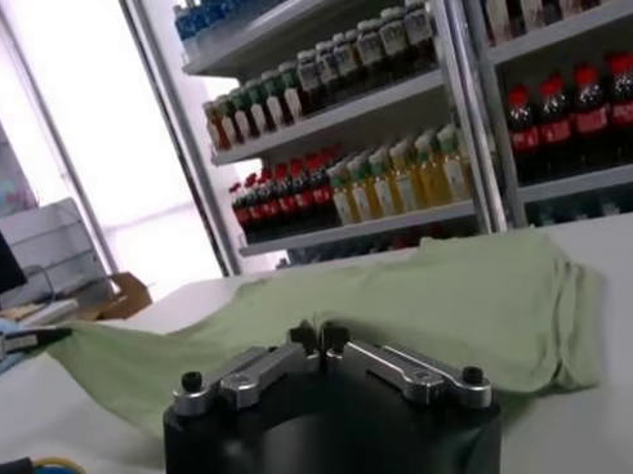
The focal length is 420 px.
**Question:** I'd like to know which is nearer the camera: the shirt at 432,296 or pixel 551,124.
[a] the shirt at 432,296
[b] pixel 551,124
**Answer:** [a]

**Question:** Distance of pixel 284,253 from the lens?
[a] 84 inches
[b] 14 inches
[c] 25 inches
[d] 46 inches
**Answer:** [a]

**Question:** What is the distance between the camera and pixel 344,226?
[a] 55 inches
[b] 28 inches
[c] 15 inches
[d] 8 inches
**Answer:** [a]

**Question:** Has pixel 511,429 got more than 20 inches of space between it and the camera?
[a] Yes
[b] No
**Answer:** [b]

**Question:** closer to camera: pixel 232,323 or pixel 14,21?
[a] pixel 232,323
[b] pixel 14,21
**Answer:** [a]

**Question:** Checking: how far is pixel 515,39 from my camera right now?
[a] 25 inches
[b] 40 inches
**Answer:** [b]

**Question:** How distant is pixel 511,429 from the shirt at 432,296?
[a] 10 inches
[b] 7 inches
**Answer:** [a]

